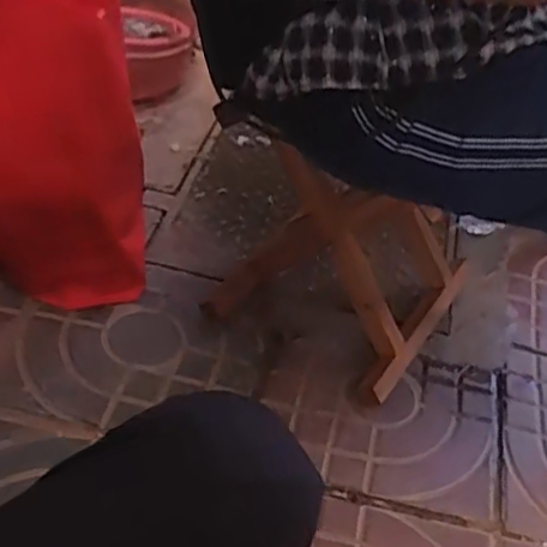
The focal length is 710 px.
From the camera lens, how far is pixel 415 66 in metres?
0.604

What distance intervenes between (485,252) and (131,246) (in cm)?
54.6

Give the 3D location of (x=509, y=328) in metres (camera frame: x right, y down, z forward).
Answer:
(0.344, 0.079, 1.004)

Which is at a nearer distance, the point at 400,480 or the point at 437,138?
the point at 437,138

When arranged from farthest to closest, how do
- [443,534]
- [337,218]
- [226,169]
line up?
[226,169]
[337,218]
[443,534]

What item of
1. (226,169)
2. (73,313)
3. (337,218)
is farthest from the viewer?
(226,169)

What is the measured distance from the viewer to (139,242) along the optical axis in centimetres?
100.6

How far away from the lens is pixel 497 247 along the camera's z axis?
113.1cm

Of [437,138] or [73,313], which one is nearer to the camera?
[437,138]

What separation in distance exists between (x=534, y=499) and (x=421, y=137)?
1.535 ft

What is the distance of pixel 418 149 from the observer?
1.973ft

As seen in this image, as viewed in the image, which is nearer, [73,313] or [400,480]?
[400,480]

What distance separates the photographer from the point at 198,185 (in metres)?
1.176

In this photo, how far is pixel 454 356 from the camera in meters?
0.954

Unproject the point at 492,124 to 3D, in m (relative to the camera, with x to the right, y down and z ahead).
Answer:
(0.183, -0.123, 0.591)

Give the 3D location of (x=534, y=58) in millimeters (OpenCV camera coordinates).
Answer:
(221, -180, 603)

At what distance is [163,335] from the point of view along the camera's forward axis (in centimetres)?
92.8

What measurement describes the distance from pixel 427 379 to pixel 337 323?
0.152m

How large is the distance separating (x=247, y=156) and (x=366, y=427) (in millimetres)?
660

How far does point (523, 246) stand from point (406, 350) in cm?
36.3

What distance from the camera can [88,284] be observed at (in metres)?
0.970

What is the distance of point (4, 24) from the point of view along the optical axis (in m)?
0.803

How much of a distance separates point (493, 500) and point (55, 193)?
653mm
